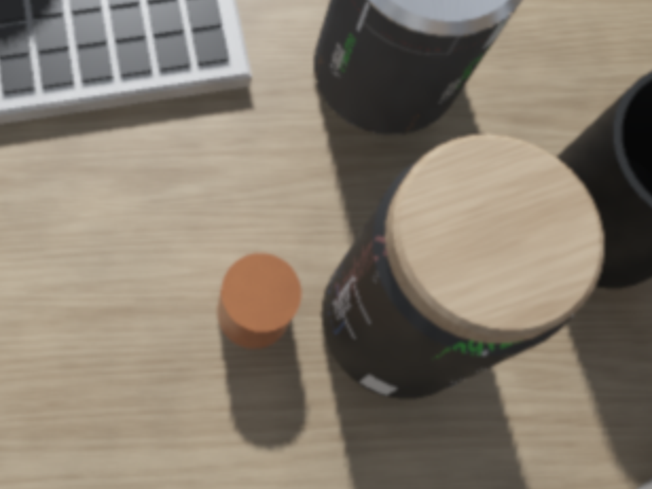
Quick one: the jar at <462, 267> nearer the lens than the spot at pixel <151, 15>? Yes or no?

Yes.

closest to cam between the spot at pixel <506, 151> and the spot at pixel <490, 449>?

spot at pixel <506, 151>

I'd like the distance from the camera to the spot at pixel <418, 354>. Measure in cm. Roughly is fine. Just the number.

35

